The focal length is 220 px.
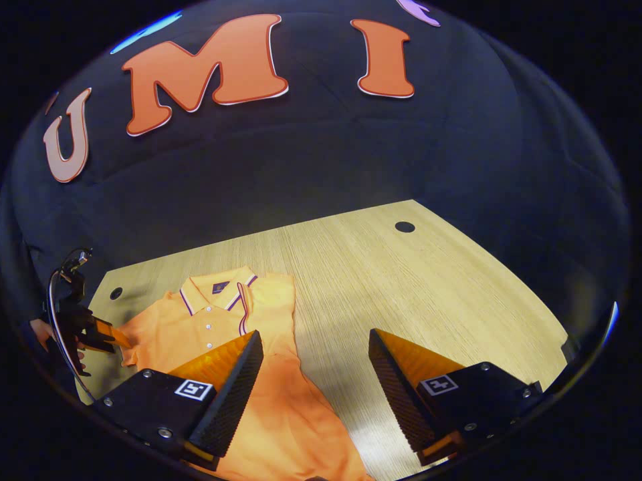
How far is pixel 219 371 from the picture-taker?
83 mm

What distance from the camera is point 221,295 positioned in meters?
0.36

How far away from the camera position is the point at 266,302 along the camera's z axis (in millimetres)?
339

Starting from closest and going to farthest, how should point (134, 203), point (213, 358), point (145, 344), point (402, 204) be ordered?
1. point (213, 358)
2. point (145, 344)
3. point (134, 203)
4. point (402, 204)

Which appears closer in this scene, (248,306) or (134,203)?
(248,306)

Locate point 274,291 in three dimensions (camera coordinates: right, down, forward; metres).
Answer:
(-0.080, 0.100, 0.359)

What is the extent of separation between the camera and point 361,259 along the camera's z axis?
0.43 metres

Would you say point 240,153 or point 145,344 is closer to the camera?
point 145,344

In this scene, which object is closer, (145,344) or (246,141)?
(145,344)

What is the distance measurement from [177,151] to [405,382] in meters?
0.52

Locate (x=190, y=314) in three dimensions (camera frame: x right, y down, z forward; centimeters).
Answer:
(-23.3, 15.2, 31.9)

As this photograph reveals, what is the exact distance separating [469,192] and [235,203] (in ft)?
2.72

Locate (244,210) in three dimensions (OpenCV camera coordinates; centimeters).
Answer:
(-18.7, -8.6, 50.5)

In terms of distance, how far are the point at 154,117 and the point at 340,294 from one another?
0.54 m

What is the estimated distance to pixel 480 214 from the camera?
2.309 ft

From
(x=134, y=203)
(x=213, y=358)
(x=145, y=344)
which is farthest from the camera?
(x=134, y=203)

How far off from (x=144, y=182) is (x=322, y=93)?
44.8 centimetres

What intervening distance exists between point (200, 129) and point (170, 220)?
266 millimetres

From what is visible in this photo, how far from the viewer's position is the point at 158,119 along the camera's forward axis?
10.71 inches

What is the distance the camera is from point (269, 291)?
35.9 centimetres

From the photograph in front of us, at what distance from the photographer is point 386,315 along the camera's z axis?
30.8 cm

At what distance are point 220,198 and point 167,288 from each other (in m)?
0.27

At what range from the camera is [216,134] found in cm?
35.2
